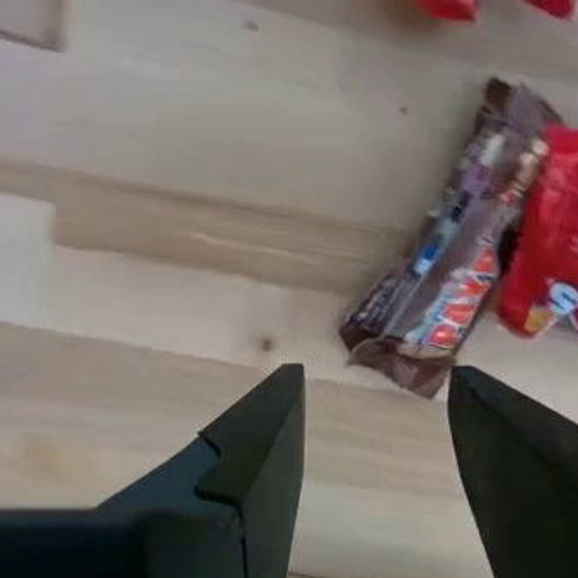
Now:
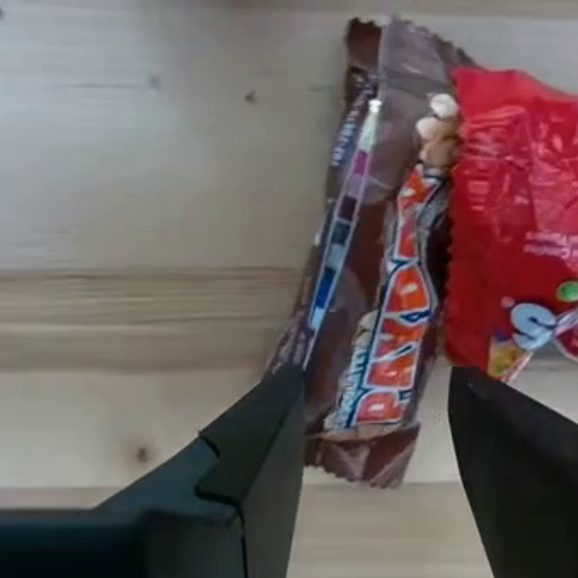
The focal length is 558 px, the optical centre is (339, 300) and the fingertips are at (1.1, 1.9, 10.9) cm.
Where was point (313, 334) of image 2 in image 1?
[419, 276]
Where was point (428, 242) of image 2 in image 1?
[503, 233]
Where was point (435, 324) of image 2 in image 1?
[494, 288]
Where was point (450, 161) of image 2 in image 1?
[533, 182]
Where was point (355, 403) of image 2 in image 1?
[429, 327]
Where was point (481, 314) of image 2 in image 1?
[530, 286]
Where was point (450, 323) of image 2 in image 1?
[506, 288]
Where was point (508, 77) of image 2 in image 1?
out of view
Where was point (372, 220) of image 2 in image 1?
[479, 210]
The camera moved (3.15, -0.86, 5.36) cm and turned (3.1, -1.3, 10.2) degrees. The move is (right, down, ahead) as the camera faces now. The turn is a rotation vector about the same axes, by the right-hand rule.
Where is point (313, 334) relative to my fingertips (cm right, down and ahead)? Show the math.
In image 1: (419, 276)
Lens distortion: small
Corrected for the turn = (419, 276) rotated by (-3.1, 1.3, -10.2) degrees = (429, 291)
Parallax in x = 429 - 313 = 116 px
Pixels from centre = 429 - 339 = 90 px
Depth = (focal length × move right - pixels from centre × move ahead) / parallax = (558 × 3.15 - 90 × 5.36) / 116 = (1757.7 - 482.4) / 116 = 1275.3 / 116 = 11.0 cm
Right of the camera = (x - centre x) × depth / focal length = (313 - 339) × 11.0 / 558 = -0.5 cm
Down from the camera = (y - centre y) × depth / focal length = (334 - 300) × 11.0 / 558 = 0.7 cm
From the fingertips = (right, down, depth) - fingertips = (-0.5, 0.7, 11.0) - (1.1, 1.9, 10.9) = (-1.6, -1.2, 0.1) cm
Between the fingers? maybe
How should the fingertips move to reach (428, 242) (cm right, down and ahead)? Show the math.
In image 1: (503, 233)
Lens distortion: small
Corrected for the turn = (503, 233) rotated by (-3.1, 1.3, -10.2) degrees = (504, 234)
Parallax in x = 504 - 428 = 76 px
Pixels from centre = 504 - 339 = 165 px
Depth = (focal length × move right - pixels from centre × move ahead) / parallax = (558 × 3.15 - 165 × 5.36) / 76 = (1757.7 - 884.4) / 76 = 873.3 / 76 = 11.5 cm
Right of the camera = (x - centre x) × depth / focal length = (428 - 339) × 11.5 / 558 = 1.8 cm
Down from the camera = (y - centre y) × depth / focal length = (242 - 300) × 11.5 / 558 = -1.2 cm
From the fingertips = (right, down, depth) - fingertips = (1.8, -1.2, 11.5) - (1.1, 1.9, 10.9) = (0.7, -3.1, 0.6) cm
Between the fingers? no
